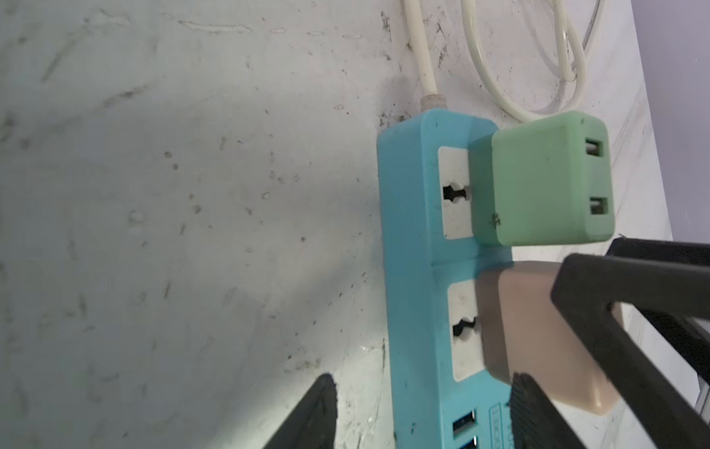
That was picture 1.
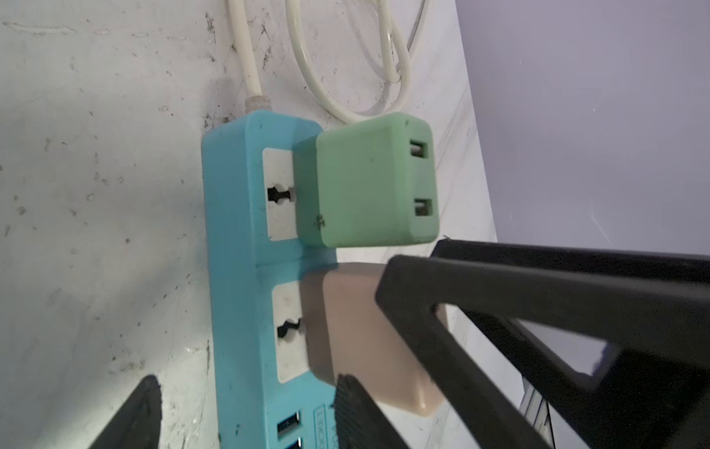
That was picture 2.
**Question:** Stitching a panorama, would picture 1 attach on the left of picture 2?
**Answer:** Yes.

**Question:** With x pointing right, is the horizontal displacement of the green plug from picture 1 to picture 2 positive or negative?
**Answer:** Negative.

